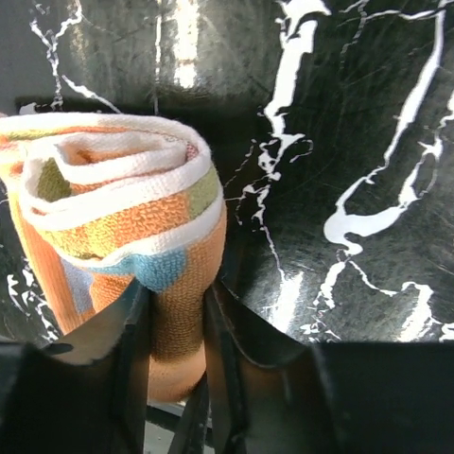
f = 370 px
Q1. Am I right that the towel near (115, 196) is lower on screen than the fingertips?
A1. No

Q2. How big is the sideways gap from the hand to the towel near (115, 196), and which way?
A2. Left by 1.6 centimetres

